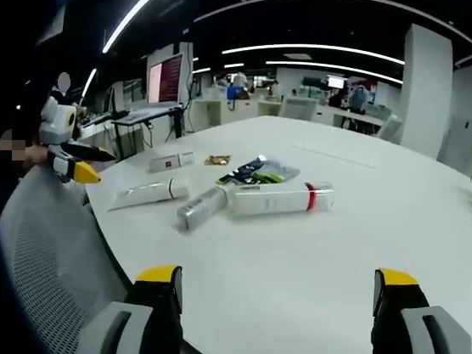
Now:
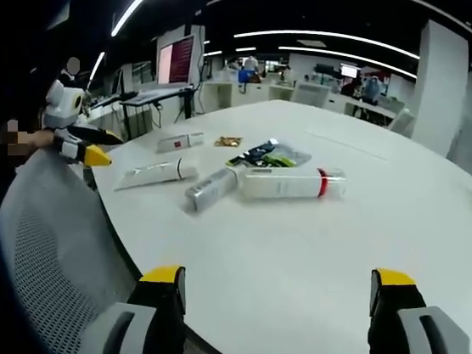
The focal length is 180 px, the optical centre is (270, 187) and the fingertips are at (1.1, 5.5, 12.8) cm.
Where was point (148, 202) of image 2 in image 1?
[141, 222]
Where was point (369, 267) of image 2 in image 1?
[368, 272]
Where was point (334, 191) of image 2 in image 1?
[322, 203]
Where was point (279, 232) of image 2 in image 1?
[270, 247]
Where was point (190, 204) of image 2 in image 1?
[182, 223]
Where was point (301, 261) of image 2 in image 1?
[292, 273]
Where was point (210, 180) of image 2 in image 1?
[200, 199]
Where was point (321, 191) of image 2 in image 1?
[309, 204]
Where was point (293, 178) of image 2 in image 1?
[282, 194]
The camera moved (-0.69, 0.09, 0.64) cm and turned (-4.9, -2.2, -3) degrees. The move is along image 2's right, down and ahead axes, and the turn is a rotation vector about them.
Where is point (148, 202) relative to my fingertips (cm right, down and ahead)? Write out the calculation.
Match in image 1: (141, 222)
Lens distortion: too large to triangulate
Depth by eye ~ 24.5 cm
Right of the camera ~ -20.0 cm
Down from the camera ~ 2.4 cm
From the fingertips = (right, down, depth) - fingertips = (-20.0, 2.4, 24.5) - (1.1, 5.5, 12.8) = (-21.1, -3.1, 11.7) cm
Is that point where the fingertips would close? no
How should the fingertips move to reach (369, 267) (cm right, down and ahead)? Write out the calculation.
Match in image 1: (368, 272)
Lens distortion: too large to triangulate
Depth by eye ~ 18.4 cm
Right of the camera ~ 12.4 cm
Down from the camera ~ 10.0 cm
From the fingertips = (right, down, depth) - fingertips = (12.4, 10.0, 18.4) - (1.1, 5.5, 12.8) = (11.3, 4.5, 5.6) cm
Is that point where the fingertips would close? no
